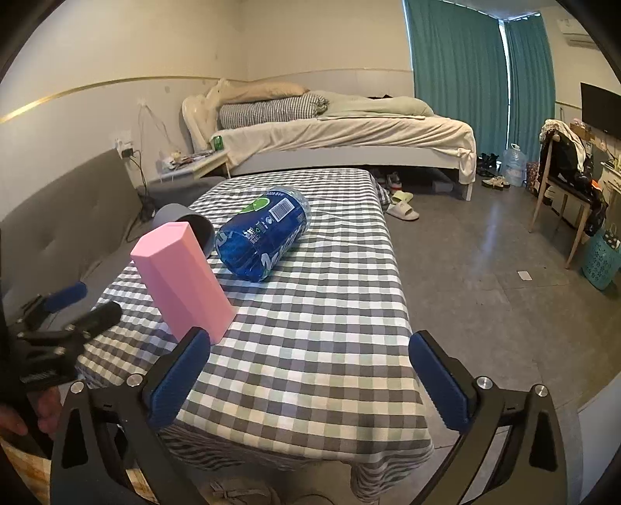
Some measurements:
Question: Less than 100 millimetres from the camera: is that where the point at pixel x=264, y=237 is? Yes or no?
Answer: No.

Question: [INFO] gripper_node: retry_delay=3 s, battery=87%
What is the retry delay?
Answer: 3 s

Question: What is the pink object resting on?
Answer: the checkered tablecloth

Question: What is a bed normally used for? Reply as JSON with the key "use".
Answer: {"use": "sleeping"}

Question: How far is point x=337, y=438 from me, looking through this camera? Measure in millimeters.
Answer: 117 millimetres.

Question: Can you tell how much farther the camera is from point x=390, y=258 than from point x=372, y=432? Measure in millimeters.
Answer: 140 millimetres.

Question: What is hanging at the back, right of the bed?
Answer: It is a pair of teal curtains.

